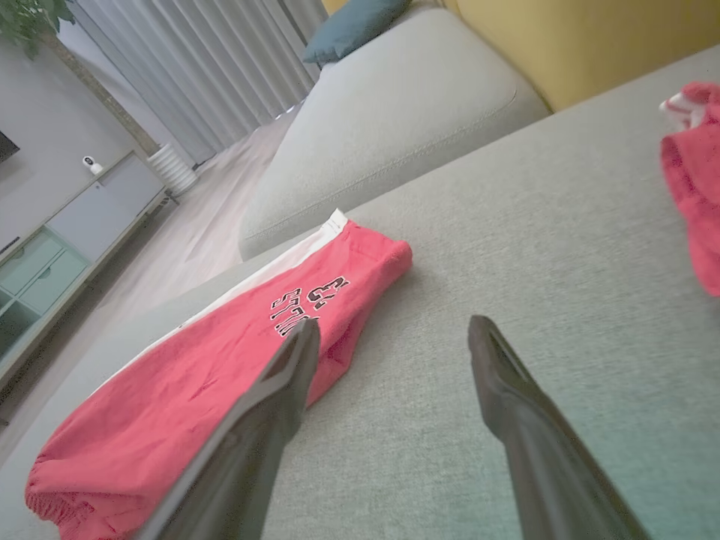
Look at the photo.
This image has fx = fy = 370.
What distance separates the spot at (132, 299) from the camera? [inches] About 77.6 in
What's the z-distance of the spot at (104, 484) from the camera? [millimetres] About 207 mm
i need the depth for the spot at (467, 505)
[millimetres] About 138 mm
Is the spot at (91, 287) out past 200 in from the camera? No
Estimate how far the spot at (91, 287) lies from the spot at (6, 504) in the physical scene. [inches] About 107.5 in
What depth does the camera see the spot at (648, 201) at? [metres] About 0.192 m
